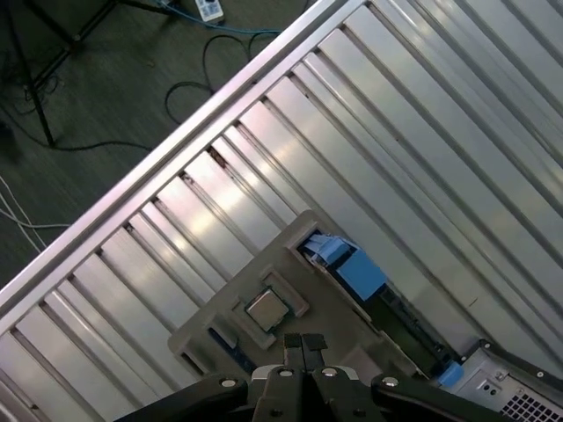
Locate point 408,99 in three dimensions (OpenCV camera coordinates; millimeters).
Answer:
(144, -129, 387)

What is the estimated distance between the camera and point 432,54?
1.270ft

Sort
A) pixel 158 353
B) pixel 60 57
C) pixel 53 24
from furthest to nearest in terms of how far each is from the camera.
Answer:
pixel 60 57 → pixel 53 24 → pixel 158 353

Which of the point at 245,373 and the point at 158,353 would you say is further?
the point at 158,353

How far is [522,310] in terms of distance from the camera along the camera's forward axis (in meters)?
0.381

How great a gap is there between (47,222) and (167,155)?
1067 mm

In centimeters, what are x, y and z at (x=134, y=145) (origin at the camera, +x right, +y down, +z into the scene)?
(-50.3, -24.1, 120.3)

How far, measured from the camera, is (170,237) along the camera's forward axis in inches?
14.63

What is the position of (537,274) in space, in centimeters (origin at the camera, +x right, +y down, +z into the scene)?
(28.7, 6.6, 38.3)

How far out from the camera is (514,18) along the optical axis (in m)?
0.392

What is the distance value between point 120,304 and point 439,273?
34.5 centimetres

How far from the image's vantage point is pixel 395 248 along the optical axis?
1.243ft

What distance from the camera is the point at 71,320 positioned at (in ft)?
1.196

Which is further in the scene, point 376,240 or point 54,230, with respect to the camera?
point 54,230

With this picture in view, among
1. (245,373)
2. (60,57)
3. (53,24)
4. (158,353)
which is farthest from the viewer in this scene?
(60,57)

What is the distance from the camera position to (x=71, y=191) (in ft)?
3.920

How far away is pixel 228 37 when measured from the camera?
1.226 m

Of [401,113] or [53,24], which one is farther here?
[53,24]

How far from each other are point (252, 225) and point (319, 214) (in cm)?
7.3

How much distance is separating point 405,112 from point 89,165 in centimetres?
113.8

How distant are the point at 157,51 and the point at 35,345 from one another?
3.669ft

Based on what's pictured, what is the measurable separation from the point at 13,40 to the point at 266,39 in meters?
0.754

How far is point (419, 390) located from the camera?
106 mm
